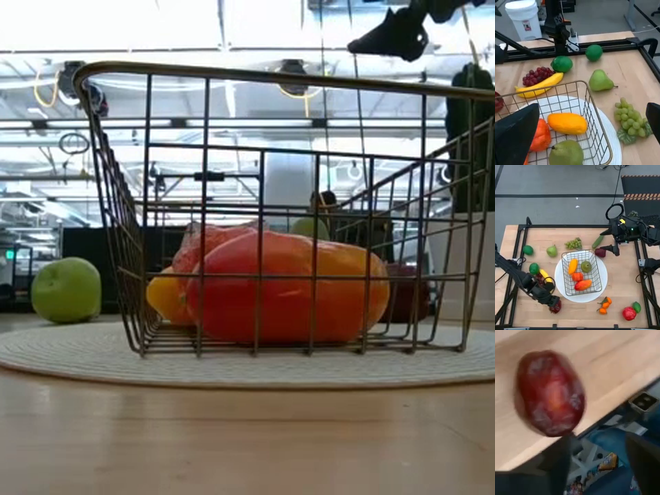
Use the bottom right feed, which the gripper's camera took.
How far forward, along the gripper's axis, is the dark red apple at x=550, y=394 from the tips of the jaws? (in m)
0.028 m

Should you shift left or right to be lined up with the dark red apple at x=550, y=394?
Left

